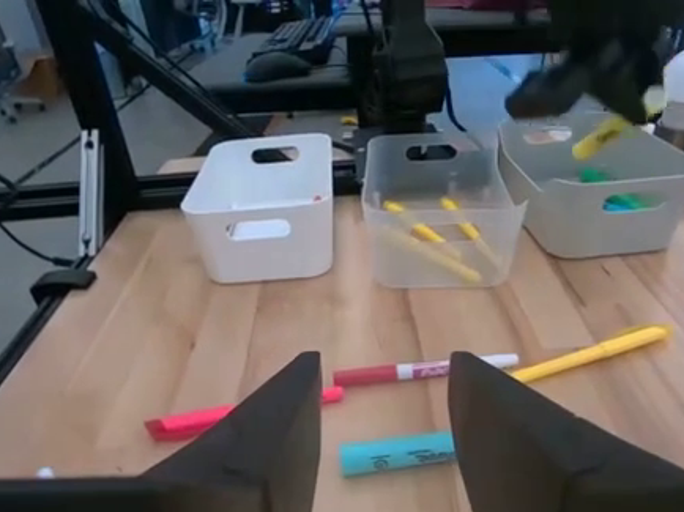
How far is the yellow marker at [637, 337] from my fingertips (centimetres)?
33.8
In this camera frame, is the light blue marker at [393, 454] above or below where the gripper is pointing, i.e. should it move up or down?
down
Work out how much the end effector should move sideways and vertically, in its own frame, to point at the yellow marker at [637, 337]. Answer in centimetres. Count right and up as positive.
(20.7, -11.1)
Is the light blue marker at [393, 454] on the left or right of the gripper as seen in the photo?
right
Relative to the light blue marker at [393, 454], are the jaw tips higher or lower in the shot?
higher
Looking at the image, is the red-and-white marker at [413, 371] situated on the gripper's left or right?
right
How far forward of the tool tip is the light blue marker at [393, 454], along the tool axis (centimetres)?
15.3
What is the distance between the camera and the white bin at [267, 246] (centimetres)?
46.5
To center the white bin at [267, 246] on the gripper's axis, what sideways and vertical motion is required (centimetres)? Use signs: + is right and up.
(-7.8, -7.3)
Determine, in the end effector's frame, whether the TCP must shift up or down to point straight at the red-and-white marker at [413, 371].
down
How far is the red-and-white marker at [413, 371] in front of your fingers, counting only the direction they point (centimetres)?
22.7
